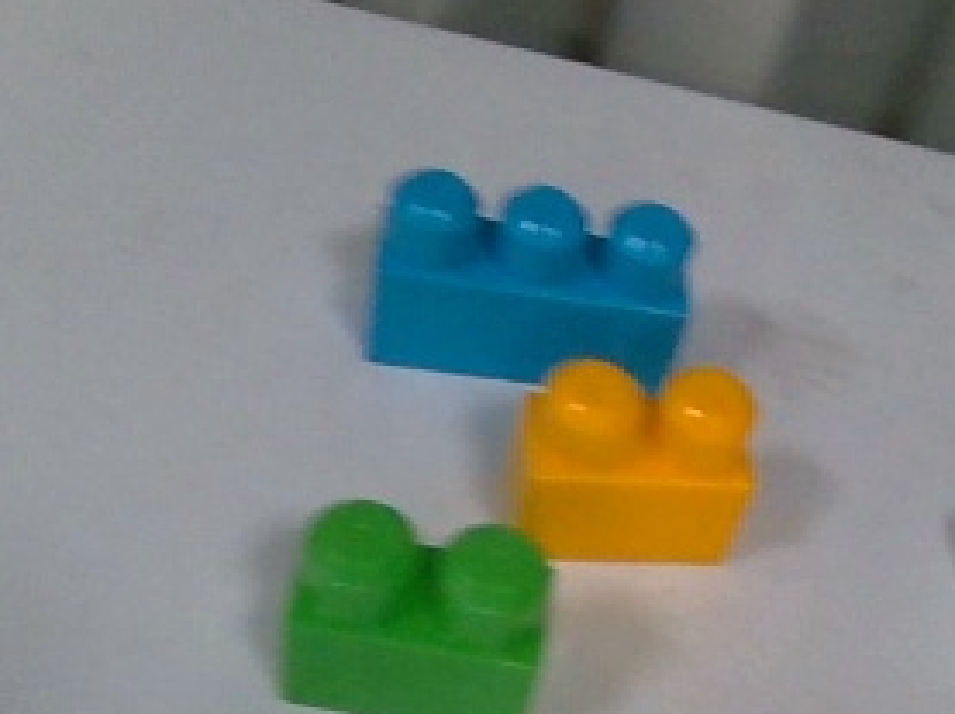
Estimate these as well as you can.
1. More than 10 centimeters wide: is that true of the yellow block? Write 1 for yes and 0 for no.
0
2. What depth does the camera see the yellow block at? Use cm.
37.4 centimeters.
